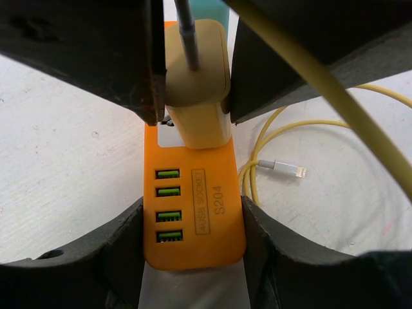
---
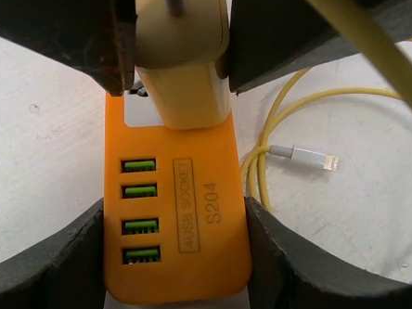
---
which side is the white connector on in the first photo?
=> Right.
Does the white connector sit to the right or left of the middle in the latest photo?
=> Right.
